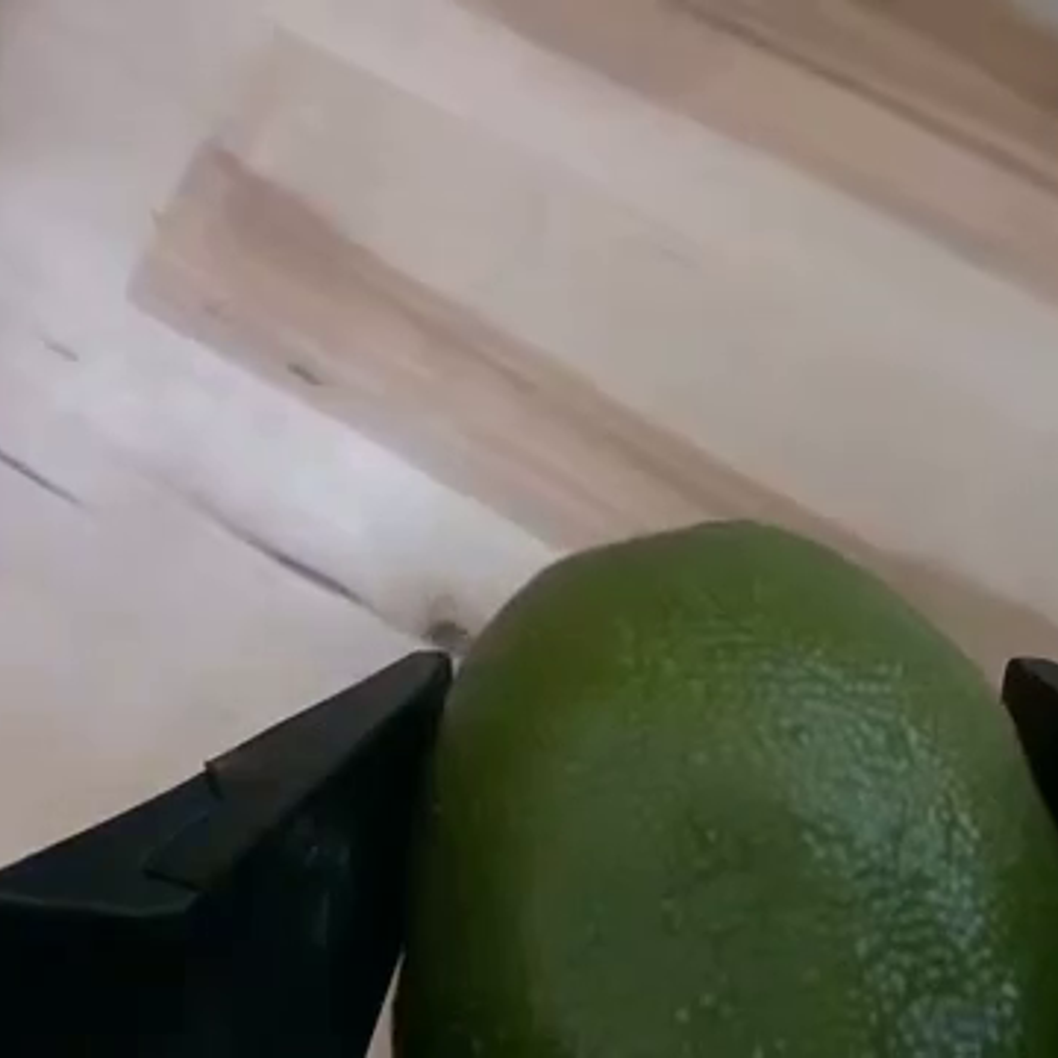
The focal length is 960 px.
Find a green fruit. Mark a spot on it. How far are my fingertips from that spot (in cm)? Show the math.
Where the fingertips would meet: pixel (749, 703), depth ≈ 11.0 cm
Green fruit: pixel (745, 865), depth ≈ 7.3 cm
Forward = object depth - fingertip depth = 7.3 - 11.0 = -3.7 cm
Right of the fingertips ≈ -0.4 cm
Down from the fingertips ≈ 0.6 cm
Distance = √(forward² + right² + down²) = √((-3.7)² + (-0.4)² + 0.6²) = 3.8 cm
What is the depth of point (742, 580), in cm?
8.7
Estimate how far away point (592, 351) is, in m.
0.124
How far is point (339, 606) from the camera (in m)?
0.128
